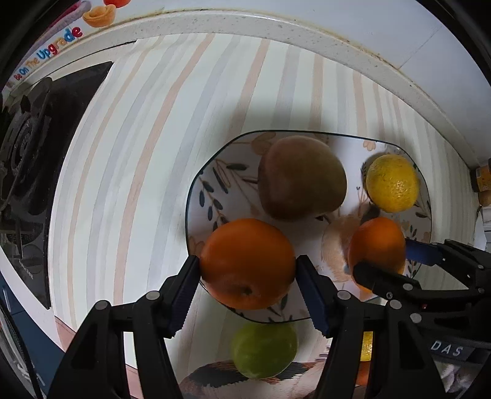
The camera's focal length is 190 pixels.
Suppose a gust pushed the orange at x=246, y=258 leftward in the camera's view. Would that bring it nearer to the yellow fruit at x=392, y=183 side to side?
No.

Suppose the image is mirrored so that its left and right trade places. Is the yellow fruit at x=392, y=183 then on the right or left side?
Left.

